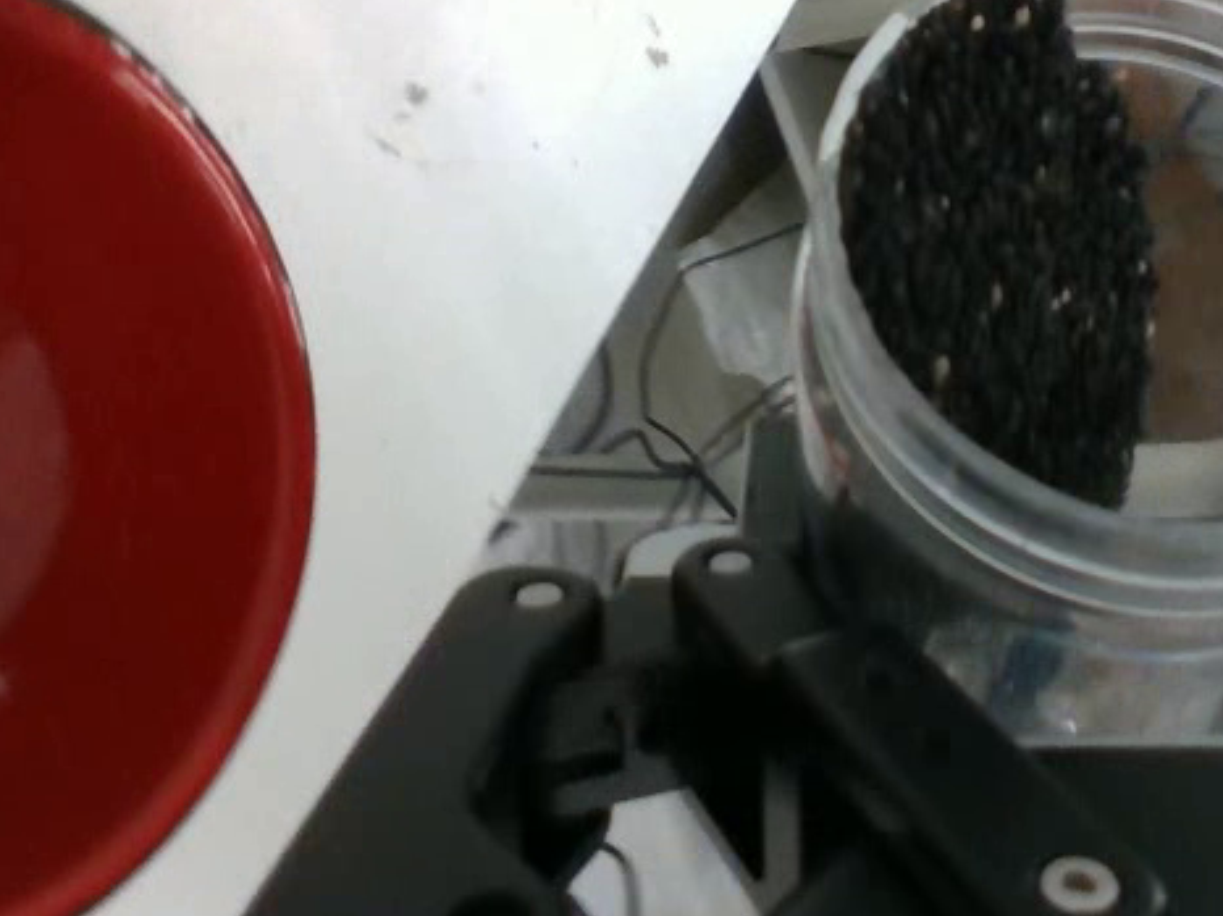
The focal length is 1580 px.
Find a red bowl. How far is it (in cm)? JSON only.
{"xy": [119, 318], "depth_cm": 29.6}
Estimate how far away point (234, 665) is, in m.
0.289
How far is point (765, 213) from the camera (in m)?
1.654
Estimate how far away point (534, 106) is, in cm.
47.8
